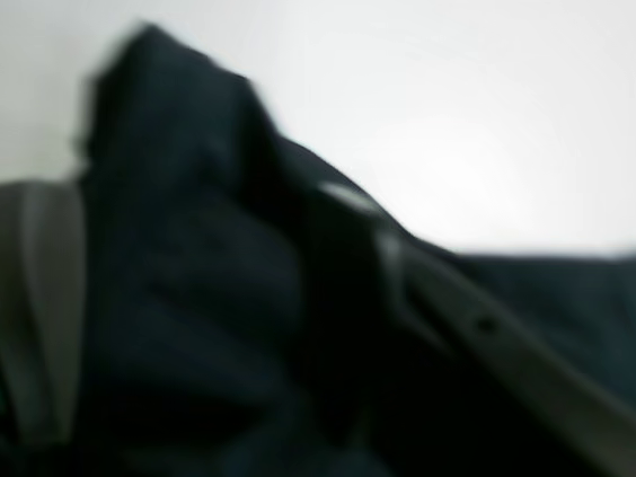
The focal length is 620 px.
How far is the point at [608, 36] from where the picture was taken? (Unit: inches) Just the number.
11.8
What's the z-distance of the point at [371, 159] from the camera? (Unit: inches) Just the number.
9.9
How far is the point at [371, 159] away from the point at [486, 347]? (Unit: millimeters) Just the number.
180
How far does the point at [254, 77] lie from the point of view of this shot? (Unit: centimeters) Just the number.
25.5
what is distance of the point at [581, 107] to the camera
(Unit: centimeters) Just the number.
28.1
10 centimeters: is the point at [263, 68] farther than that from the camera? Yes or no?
yes
